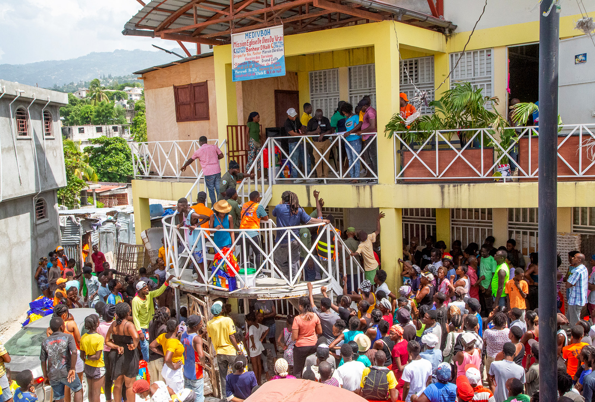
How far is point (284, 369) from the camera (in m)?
5.56
